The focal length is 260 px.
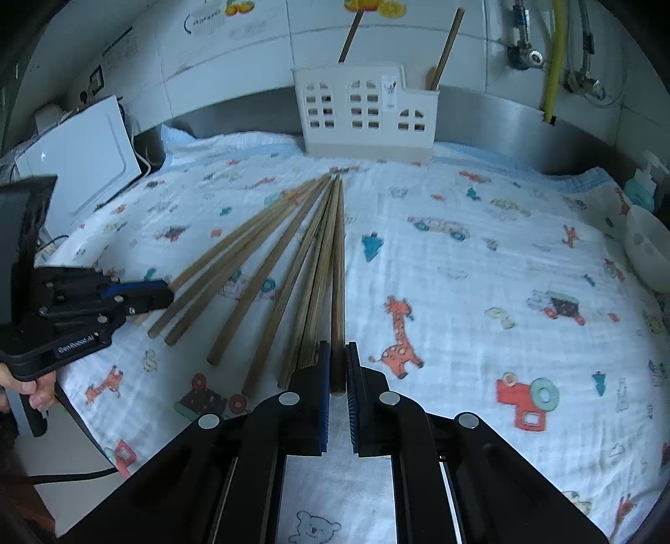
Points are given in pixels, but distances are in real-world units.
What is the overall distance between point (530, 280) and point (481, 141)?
307mm

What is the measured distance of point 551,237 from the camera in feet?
0.627

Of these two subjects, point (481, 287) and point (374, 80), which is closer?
point (481, 287)

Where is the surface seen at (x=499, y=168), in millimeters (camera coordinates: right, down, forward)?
(256, -179, 308)

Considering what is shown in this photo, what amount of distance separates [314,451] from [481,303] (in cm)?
14.0

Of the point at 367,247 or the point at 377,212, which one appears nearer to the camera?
the point at 367,247

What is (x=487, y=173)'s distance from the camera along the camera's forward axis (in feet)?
0.956

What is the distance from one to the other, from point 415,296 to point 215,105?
524 mm

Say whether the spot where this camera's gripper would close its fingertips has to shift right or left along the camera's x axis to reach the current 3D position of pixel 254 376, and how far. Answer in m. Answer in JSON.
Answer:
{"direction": "left", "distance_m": 0.045}

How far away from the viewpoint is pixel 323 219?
0.731ft

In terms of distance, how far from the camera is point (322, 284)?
6.75 inches

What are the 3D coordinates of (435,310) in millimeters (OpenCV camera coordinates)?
(63, 16, 152)

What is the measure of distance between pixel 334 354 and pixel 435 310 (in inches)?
2.77

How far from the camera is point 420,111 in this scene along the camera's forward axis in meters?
0.262

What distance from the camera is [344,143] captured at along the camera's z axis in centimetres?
32.1

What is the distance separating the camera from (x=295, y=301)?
167 millimetres

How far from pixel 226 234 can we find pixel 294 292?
0.358 feet

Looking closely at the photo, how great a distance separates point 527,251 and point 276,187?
27.6 cm

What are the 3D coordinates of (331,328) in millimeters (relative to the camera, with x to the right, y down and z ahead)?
(-1, 25, 145)

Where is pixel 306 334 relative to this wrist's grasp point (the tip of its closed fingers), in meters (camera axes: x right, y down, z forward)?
(-0.017, -0.008, 0.017)

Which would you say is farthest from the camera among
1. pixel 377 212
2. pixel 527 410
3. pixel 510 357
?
pixel 377 212

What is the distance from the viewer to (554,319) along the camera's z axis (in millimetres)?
133

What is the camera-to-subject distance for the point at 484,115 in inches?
11.63

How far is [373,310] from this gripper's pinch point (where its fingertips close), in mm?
42

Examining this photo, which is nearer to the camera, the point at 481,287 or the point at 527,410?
the point at 527,410

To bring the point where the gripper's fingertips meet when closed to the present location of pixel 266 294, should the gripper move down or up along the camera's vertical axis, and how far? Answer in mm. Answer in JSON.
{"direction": "up", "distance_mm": 30}

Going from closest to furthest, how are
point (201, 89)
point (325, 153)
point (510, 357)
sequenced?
point (510, 357) < point (325, 153) < point (201, 89)
